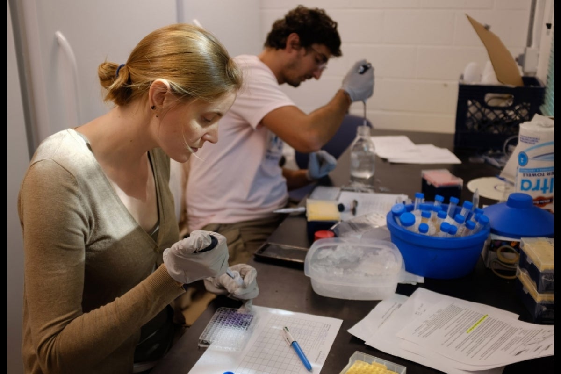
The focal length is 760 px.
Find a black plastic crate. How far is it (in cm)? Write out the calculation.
Location: (494, 112)
Endpoints: (454, 136), (544, 88)
Apparent size = √((544 − 454)² + (136 − 88)²) = 102 px
Actual size ≈ 32.1 cm
Distance = focal length × actual size ÷ apparent size = 760 × 32.1 ÷ 102 = 239.2 cm
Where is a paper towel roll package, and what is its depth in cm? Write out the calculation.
Location: (536, 162)
Endpoints: (534, 121), (541, 207)
Apparent size = √((541 − 534)² + (207 − 121)²) = 86 px
Actual size ≈ 19.1 cm
Distance = focal length × actual size ÷ apparent size = 760 × 19.1 ÷ 86 = 168.8 cm
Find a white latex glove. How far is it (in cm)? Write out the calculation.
Location: (197, 256)
Endpoints: (165, 267), (227, 247)
Apparent size = √((227 − 165)² + (267 − 247)²) = 65 px
Actual size ≈ 11.9 cm
Distance = focal length × actual size ÷ apparent size = 760 × 11.9 ÷ 65 = 139.1 cm
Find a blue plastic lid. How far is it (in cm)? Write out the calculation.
Location: (519, 218)
Endpoints: (483, 211), (552, 224)
Apparent size = √((552 − 483)² + (224 − 211)²) = 70 px
Actual size ≈ 14.5 cm
Distance = focal length × actual size ÷ apparent size = 760 × 14.5 ÷ 70 = 157.4 cm
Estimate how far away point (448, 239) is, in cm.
151.8
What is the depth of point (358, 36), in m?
3.13
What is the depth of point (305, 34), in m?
2.19
